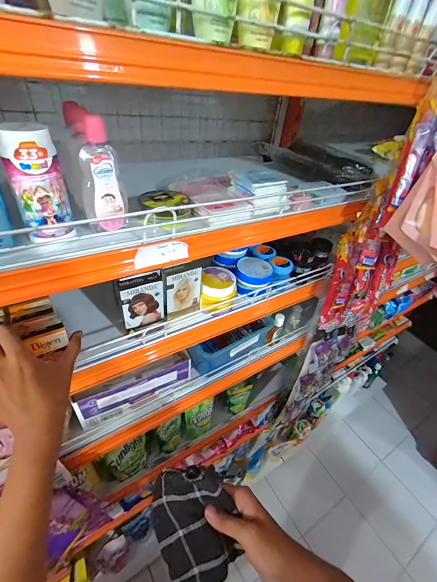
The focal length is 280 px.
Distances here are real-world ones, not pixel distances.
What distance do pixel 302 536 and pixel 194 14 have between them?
1.631 m

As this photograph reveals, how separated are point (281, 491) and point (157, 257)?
1364mm

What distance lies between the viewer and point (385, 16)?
0.370 m

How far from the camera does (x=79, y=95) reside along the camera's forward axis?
1.711ft

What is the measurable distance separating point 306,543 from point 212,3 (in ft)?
5.427

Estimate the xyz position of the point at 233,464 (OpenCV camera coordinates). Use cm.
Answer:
(6.5, 73.0, 117.0)

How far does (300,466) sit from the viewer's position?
134.5 cm

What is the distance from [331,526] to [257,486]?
0.345 m

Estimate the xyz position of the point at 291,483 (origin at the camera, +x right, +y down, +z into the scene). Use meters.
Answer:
(0.339, 0.893, 1.293)

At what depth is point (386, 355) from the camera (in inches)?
64.68

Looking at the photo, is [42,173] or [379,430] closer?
[42,173]

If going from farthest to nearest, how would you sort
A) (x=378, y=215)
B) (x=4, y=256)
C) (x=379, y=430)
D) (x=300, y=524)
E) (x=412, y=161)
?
(x=379, y=430)
(x=300, y=524)
(x=378, y=215)
(x=412, y=161)
(x=4, y=256)

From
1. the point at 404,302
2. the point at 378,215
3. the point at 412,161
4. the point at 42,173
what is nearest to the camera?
the point at 42,173

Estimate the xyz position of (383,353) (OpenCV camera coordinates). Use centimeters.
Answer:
(97.2, 36.9, 164.6)

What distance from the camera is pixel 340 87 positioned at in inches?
22.13

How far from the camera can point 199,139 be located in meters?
0.680

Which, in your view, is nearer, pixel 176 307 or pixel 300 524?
pixel 176 307

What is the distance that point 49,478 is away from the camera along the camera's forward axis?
309mm

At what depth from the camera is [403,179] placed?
1.533 ft

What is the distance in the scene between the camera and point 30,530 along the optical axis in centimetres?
28.2

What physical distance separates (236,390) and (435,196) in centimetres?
68.9

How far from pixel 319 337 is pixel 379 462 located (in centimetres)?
110.9

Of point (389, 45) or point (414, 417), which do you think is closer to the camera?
point (389, 45)
